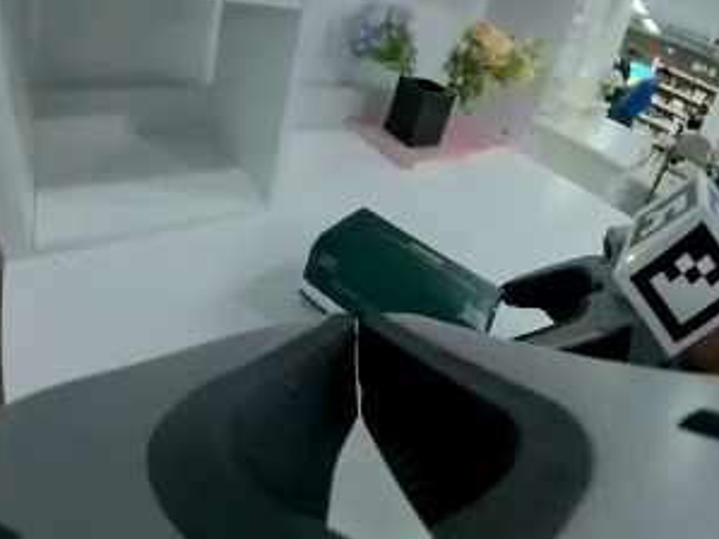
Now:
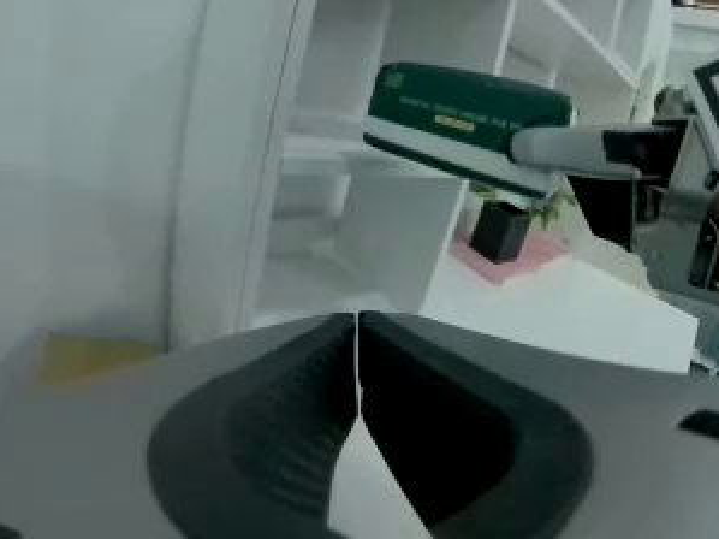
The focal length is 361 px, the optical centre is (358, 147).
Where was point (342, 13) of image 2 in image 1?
out of view
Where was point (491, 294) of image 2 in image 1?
[397, 178]
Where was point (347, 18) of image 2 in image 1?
out of view
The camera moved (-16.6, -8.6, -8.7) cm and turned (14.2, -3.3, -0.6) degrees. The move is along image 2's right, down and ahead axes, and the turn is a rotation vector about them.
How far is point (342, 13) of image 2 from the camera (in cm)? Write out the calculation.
In image 1: out of view, so can't triangulate
Estimated depth ≈ 55.0 cm
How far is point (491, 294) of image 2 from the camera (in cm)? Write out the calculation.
In image 1: (397, 178)
Lens distortion: too large to triangulate
Estimated depth ≈ 65.2 cm
